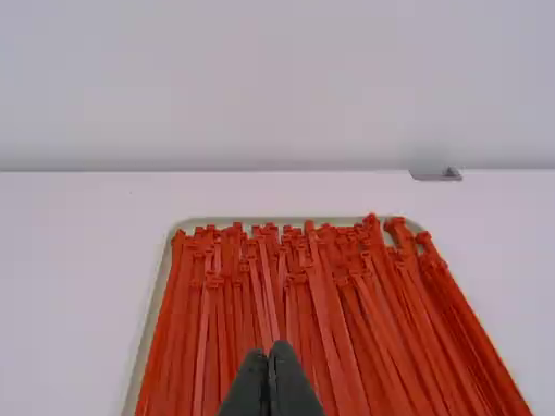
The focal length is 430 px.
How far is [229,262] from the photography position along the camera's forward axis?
0.39m

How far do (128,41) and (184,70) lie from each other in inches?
2.77

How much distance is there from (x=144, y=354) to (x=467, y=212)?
381 millimetres

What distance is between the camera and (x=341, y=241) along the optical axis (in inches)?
16.61

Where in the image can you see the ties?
(334,319)

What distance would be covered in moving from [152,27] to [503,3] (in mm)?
412

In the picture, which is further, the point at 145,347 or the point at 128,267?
the point at 128,267

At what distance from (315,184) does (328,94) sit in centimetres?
11.7

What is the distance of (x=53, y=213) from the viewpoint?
1.516 ft

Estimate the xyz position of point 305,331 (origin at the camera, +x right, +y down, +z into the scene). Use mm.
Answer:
(21, 94, 321)

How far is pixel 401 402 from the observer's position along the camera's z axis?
0.27 m

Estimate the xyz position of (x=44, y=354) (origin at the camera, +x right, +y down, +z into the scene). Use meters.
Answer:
(-0.173, 0.109, 0.307)

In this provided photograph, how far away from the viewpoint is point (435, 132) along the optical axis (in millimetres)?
583

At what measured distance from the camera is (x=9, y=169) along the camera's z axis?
0.56 metres

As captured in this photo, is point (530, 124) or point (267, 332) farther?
point (530, 124)

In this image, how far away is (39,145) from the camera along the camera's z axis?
0.55 meters

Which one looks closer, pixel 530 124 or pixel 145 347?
pixel 145 347

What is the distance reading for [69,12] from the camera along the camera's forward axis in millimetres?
475
